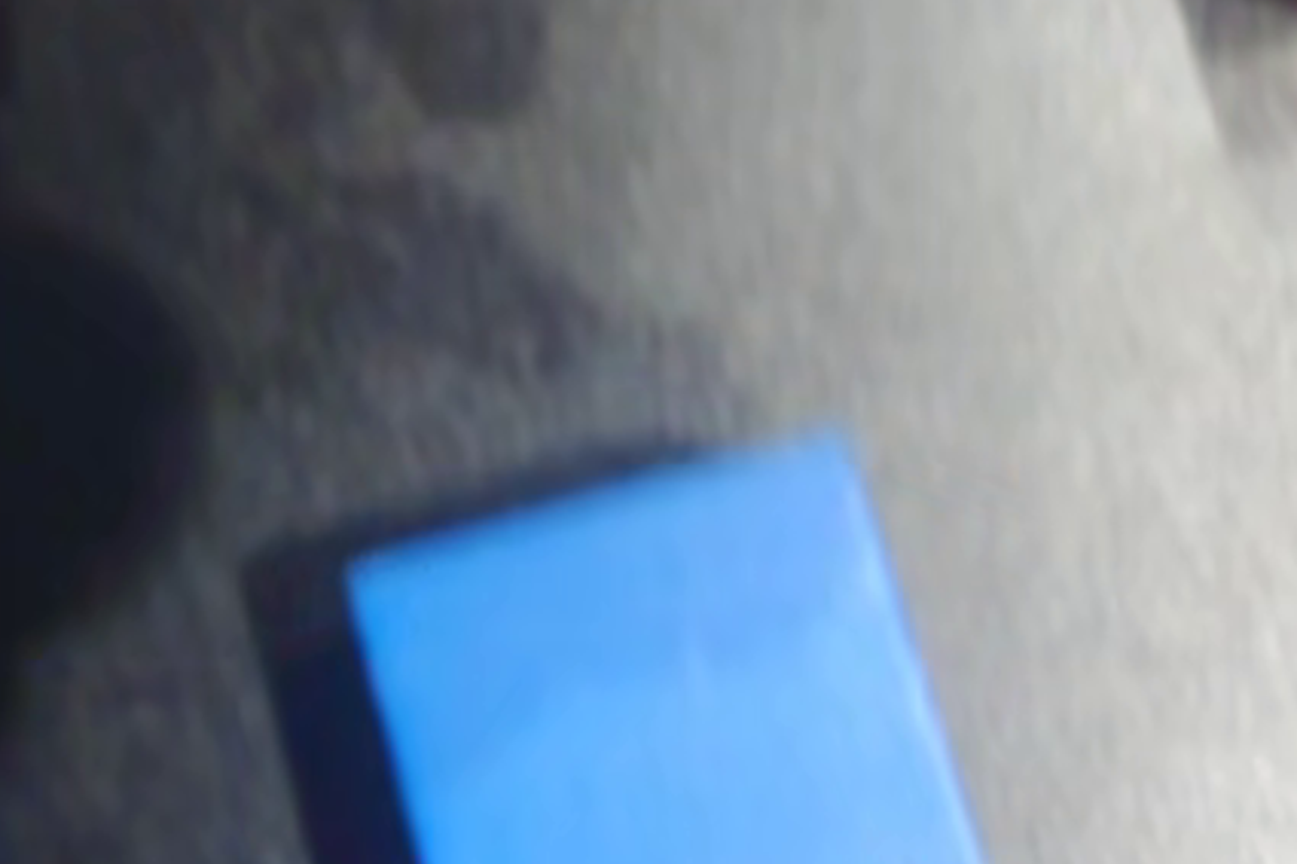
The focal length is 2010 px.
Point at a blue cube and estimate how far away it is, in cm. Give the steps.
Location: (651, 685)
Edge pixels: (406, 809), (917, 663)
Span in pixels = √((917 − 406)² + (809 − 663)²) = 531 px
True span ≈ 3.2 cm
Depth = focal length × true span / span in pixels = 2010 × 3.2 / 531 = 12.1 cm
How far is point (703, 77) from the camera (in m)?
0.16
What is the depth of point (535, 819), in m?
0.12
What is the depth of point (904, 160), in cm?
15.7
